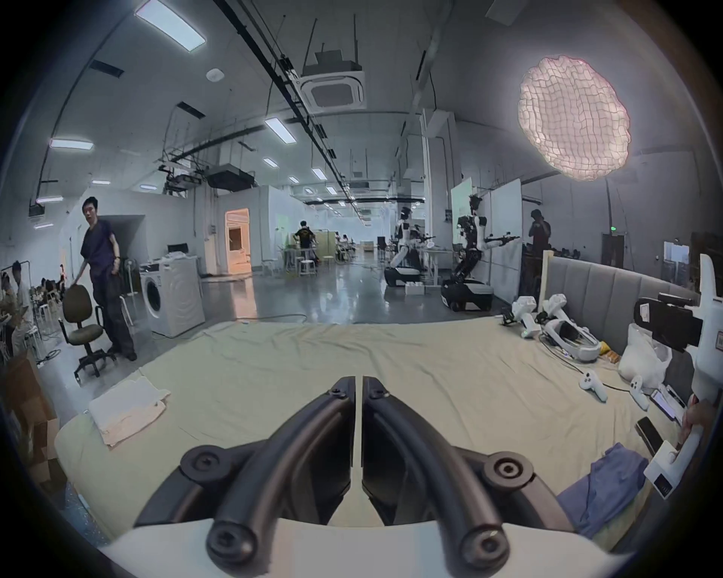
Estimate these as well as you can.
The spot at column 387, row 181 closer than 400 centimetres to the lens? True or false? false
So how far is the spot at column 287, row 282 from the spot at column 379, row 326? Round it. Write numbers in words. four hundred thirty centimetres
Under 440 centimetres from the camera, the spot at column 333, row 317? True or false? true
Estimate depth: the spot at column 359, row 151. Round it. Write numbers in words. six hundred sixty-eight centimetres
Checking: how far is the spot at column 342, row 125 from the spot at column 333, row 317? Round it. Write numbers in words. six hundred twenty-six centimetres
